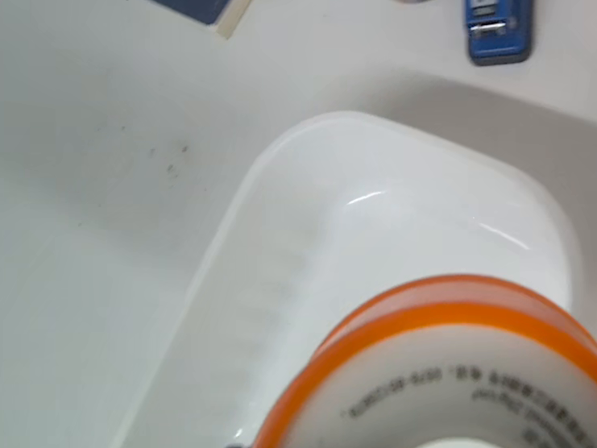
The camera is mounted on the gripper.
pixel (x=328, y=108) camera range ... 0.34 m.
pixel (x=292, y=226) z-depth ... 0.30 m.
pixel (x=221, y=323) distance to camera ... 0.29 m.
